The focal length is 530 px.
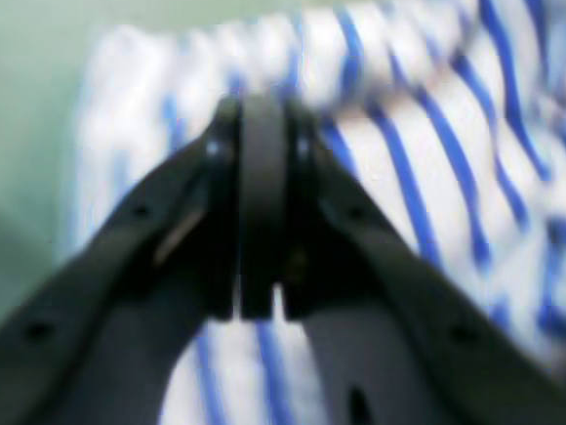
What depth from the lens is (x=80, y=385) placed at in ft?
0.196

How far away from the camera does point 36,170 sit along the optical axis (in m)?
0.198

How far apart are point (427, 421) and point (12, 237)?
0.563 feet

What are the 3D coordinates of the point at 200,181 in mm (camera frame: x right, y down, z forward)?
(-15, -6, 94)

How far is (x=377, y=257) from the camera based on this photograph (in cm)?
7.7

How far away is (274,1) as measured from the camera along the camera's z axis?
0.234 meters

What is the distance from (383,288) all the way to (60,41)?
20.2 cm

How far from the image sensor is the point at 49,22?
0.730 ft

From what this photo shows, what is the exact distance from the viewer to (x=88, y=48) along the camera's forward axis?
0.219 metres

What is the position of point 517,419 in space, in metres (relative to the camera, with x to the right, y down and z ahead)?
(0.023, 0.020, 0.056)

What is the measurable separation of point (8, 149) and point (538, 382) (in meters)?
0.199

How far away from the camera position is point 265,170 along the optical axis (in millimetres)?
99

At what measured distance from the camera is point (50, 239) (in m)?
0.189

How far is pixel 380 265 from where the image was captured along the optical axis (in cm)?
7.5

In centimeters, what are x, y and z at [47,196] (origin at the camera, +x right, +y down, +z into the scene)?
(-8.9, -0.6, 19.5)

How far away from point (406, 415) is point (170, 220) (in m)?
0.043
